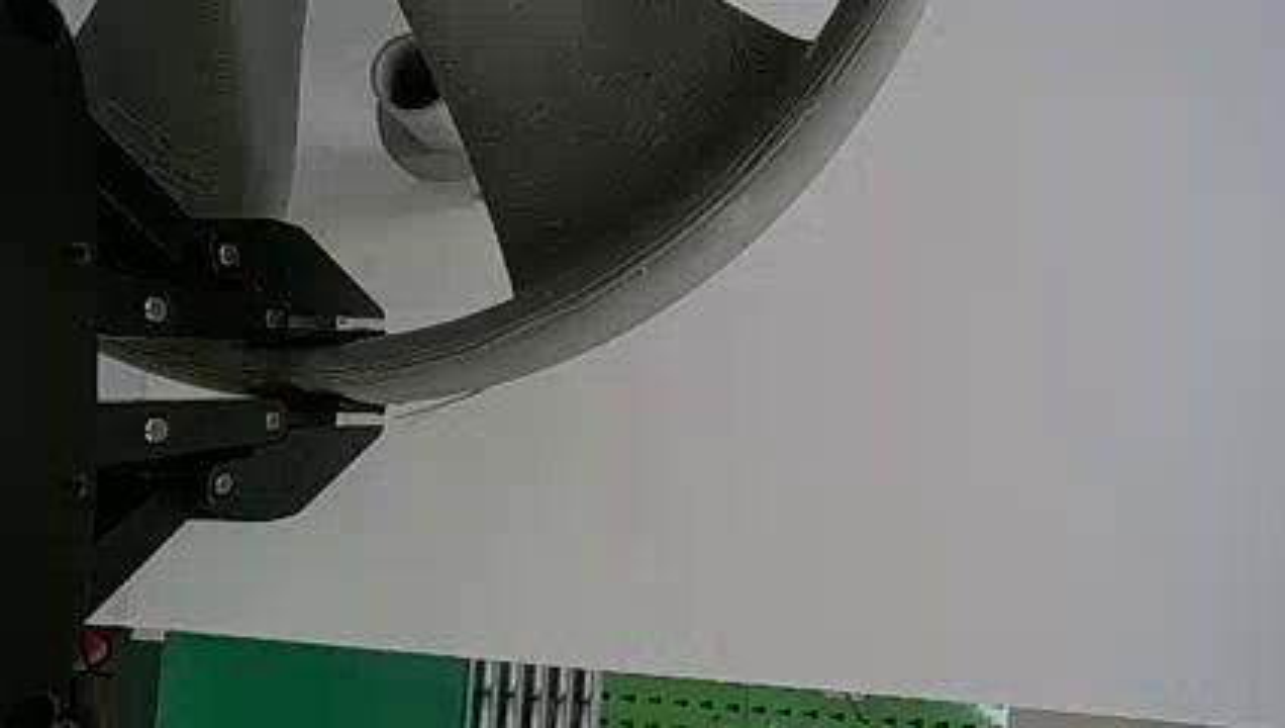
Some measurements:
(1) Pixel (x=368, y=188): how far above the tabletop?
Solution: Roughly 0.0 centimeters.
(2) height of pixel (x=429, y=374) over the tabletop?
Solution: Roughly 25.4 centimeters.
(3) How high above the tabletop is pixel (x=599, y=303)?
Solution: Roughly 26.0 centimeters.
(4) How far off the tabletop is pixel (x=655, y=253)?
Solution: Roughly 26.3 centimeters.
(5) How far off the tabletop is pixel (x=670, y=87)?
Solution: Roughly 24.0 centimeters.
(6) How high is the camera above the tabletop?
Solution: Roughly 38.2 centimeters.
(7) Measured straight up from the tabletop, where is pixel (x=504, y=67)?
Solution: Roughly 24.1 centimeters.
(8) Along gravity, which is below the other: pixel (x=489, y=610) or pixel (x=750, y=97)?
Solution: Pixel (x=489, y=610).
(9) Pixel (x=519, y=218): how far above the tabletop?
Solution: Roughly 23.6 centimeters.
